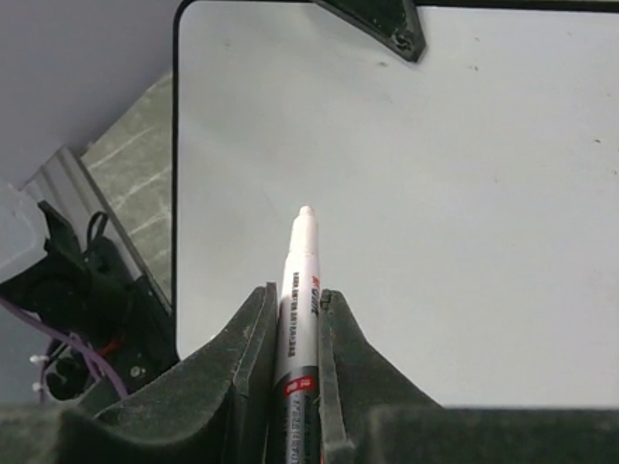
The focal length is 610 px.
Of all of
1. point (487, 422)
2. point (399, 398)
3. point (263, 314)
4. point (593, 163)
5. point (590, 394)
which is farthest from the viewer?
point (590, 394)

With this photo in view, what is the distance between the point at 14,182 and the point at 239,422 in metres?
0.825

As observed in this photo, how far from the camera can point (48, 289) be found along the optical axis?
51.8 cm

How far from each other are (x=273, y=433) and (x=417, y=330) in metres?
0.286

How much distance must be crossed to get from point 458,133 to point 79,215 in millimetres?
531

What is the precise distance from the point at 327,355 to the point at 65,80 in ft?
2.481

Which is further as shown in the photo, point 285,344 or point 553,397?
point 553,397

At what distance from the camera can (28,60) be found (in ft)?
2.365

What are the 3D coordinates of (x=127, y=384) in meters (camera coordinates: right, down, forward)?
(-0.171, 0.143, 0.574)

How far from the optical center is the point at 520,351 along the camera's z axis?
35.0 cm

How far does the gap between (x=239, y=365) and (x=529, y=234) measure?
0.274 meters

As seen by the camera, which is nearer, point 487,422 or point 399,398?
point 487,422

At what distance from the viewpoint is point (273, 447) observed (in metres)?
0.106

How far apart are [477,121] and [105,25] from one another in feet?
1.858

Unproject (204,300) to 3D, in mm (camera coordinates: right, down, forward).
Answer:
(-79, 52, 461)

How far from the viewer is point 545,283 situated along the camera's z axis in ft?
1.101

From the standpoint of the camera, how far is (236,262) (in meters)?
0.442

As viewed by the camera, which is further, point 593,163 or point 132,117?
point 132,117

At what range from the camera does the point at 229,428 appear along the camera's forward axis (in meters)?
0.077

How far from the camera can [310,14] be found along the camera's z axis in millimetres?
382

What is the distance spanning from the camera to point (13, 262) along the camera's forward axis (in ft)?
1.607

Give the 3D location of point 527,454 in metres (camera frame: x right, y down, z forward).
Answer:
(0.012, 0.012, 0.032)

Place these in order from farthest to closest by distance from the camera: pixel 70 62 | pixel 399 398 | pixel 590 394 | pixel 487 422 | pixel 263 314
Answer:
pixel 70 62 > pixel 590 394 > pixel 263 314 > pixel 399 398 > pixel 487 422
